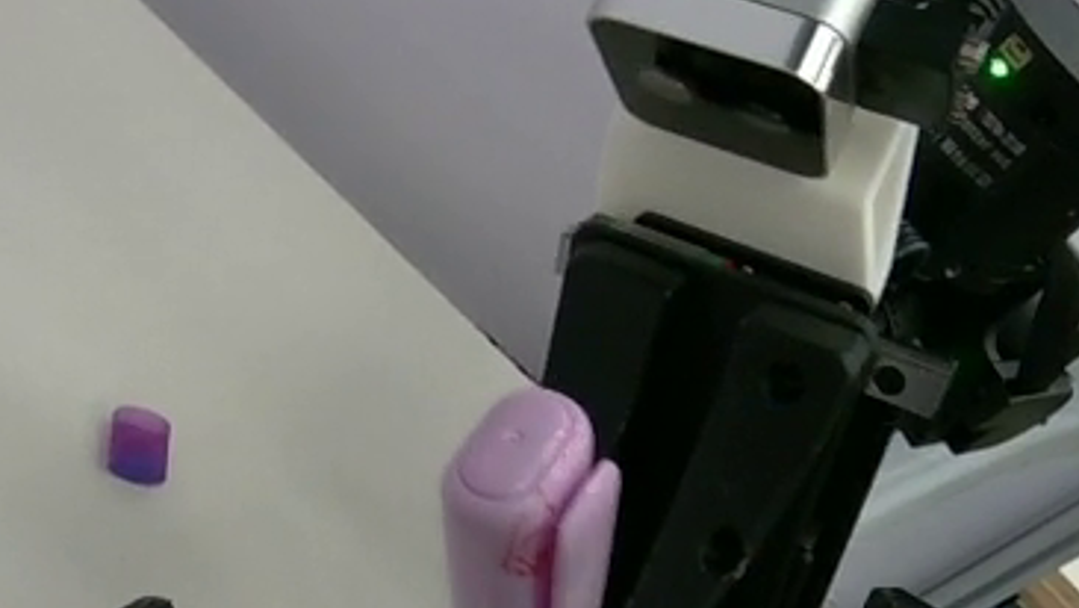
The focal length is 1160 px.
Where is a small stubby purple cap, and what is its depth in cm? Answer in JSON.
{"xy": [137, 432], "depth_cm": 51.2}
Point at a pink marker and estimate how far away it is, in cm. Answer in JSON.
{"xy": [529, 506], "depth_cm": 13.3}
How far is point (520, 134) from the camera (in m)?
0.780
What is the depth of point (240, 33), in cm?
79.7
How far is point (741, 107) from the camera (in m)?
0.192
